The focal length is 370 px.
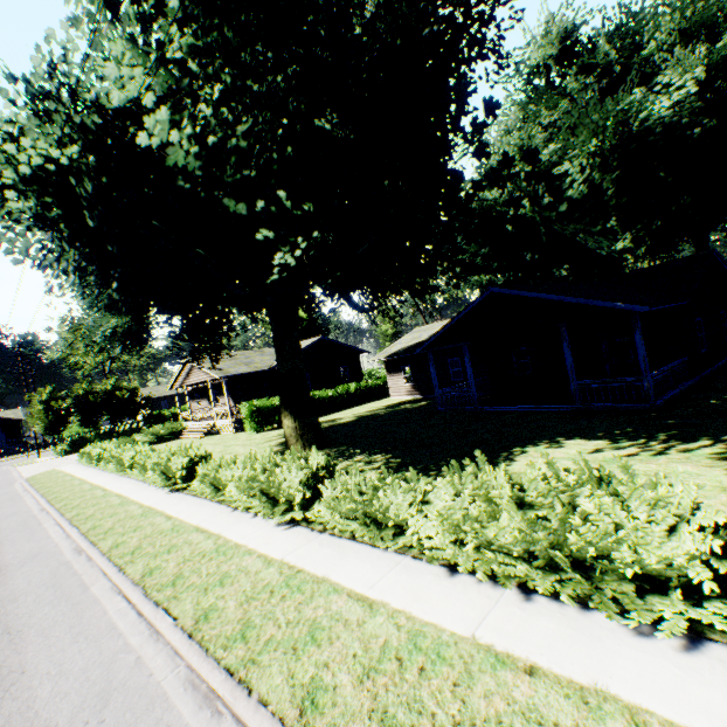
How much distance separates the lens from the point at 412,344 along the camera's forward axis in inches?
1192

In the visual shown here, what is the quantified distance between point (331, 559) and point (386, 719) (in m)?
3.33

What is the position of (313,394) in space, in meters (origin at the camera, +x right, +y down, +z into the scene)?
(-4.01, 2.52, 30.01)

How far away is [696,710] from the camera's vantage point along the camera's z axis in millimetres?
3207

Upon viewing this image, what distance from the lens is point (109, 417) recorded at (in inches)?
1618

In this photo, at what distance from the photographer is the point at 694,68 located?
20.8 m

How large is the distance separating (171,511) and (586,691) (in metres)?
11.5

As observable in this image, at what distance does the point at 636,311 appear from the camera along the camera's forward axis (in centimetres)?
1323

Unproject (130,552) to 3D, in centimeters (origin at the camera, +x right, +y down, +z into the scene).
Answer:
(-557, 451, 888)

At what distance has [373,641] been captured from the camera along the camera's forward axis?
4.64m

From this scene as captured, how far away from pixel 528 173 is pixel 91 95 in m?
14.5

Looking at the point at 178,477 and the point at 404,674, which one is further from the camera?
the point at 178,477

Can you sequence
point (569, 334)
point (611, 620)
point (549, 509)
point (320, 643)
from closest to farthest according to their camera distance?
point (611, 620) < point (320, 643) < point (549, 509) < point (569, 334)

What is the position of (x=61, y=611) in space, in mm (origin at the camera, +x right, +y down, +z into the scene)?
(-5640, 4640, 6931)

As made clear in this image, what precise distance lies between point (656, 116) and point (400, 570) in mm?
25323

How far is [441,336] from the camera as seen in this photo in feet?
67.0

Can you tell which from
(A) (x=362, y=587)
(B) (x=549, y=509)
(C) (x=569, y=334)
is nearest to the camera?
(B) (x=549, y=509)

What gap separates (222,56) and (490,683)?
10914mm

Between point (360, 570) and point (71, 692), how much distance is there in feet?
13.4

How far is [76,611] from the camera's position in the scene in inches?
269

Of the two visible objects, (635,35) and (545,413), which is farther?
(635,35)

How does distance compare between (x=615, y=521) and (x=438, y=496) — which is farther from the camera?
(x=438, y=496)

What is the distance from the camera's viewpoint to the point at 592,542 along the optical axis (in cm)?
448
